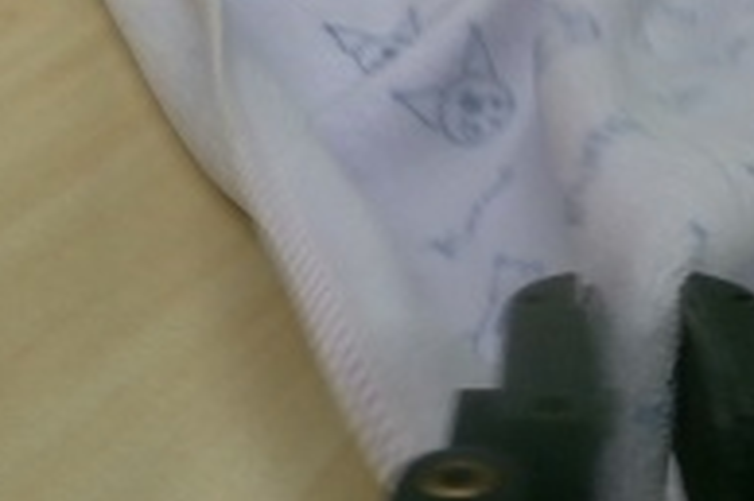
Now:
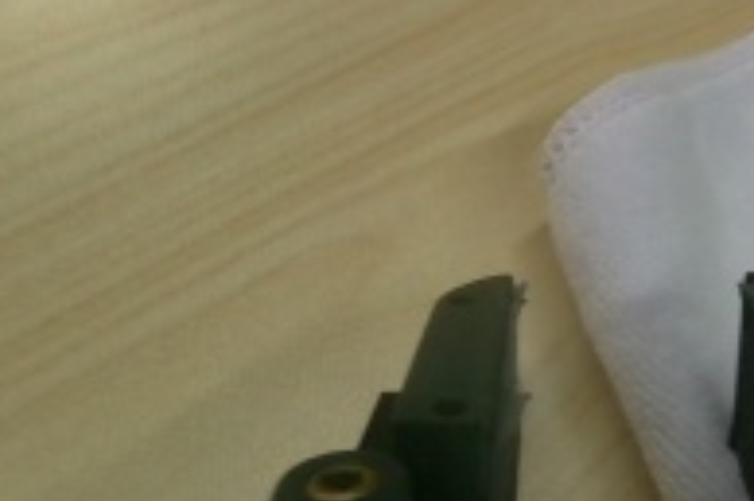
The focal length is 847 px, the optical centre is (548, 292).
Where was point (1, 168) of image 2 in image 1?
out of view
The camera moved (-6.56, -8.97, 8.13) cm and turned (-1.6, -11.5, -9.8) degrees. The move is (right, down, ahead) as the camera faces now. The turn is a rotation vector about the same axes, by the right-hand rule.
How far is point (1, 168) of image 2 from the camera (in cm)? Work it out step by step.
In image 1: out of view, so can't triangulate
Depth by eye ≈ 13.1 cm
